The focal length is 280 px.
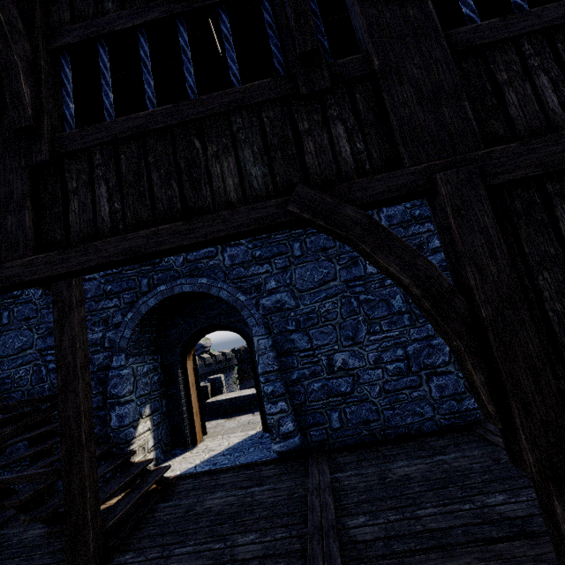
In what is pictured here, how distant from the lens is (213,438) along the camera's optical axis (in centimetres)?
751

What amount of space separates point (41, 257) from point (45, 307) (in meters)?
6.18

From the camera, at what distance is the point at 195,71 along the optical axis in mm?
3689

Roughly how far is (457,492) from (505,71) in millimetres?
4419

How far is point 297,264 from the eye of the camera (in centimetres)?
610

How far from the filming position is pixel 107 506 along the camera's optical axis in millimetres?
5043

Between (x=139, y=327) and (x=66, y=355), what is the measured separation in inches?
97.0

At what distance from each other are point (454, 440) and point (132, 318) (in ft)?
21.9

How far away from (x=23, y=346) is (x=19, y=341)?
16 cm

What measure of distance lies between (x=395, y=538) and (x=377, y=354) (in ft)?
9.86

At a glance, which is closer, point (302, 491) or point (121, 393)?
point (302, 491)

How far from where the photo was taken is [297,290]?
237 inches

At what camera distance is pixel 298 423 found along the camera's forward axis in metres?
5.59

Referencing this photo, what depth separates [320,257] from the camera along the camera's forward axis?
6070 mm

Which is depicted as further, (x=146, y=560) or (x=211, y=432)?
(x=211, y=432)

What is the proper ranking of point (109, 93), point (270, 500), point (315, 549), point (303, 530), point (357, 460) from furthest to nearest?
point (357, 460), point (270, 500), point (303, 530), point (315, 549), point (109, 93)

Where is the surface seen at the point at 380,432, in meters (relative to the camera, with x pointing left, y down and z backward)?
(-1.87, 2.87, -5.41)

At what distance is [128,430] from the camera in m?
5.73

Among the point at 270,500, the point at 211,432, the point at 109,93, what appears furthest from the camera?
the point at 211,432

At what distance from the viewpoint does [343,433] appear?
5477 millimetres

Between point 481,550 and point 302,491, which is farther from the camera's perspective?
point 302,491

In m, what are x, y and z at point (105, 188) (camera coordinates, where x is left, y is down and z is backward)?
(1.23, -0.65, -1.96)

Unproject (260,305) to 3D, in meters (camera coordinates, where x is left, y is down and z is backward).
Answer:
(0.46, 0.48, -6.05)
